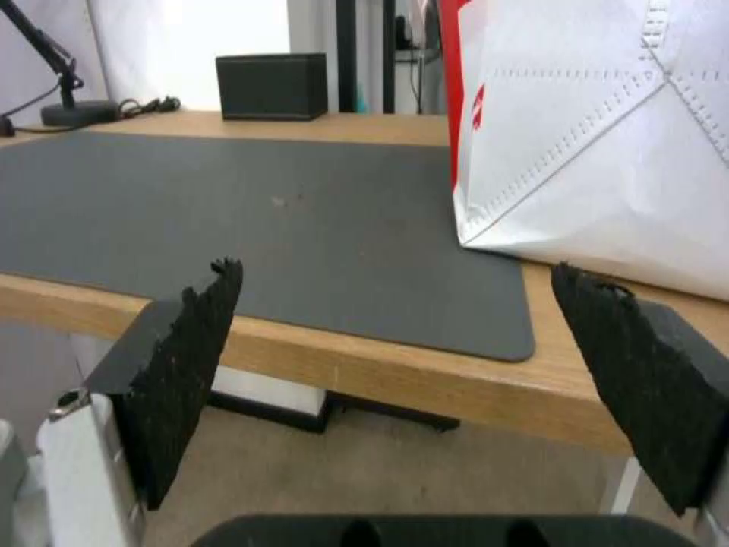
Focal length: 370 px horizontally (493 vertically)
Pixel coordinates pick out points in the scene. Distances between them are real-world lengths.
**I'd like to know the distance between the point at (323, 461) and the point at (351, 256).**
99.3cm.

**For this image, determine the depth of the point at (352, 364).**
19.8cm.

**In this picture, how far from the camera is the point at (428, 229)?**
31.2cm.

**Compared with the point at (323, 461), is the point at (351, 256) farther from the camera? (yes/no)**
No.

**How far is the point at (683, 463) from where the picture was taken?**
7.8cm.

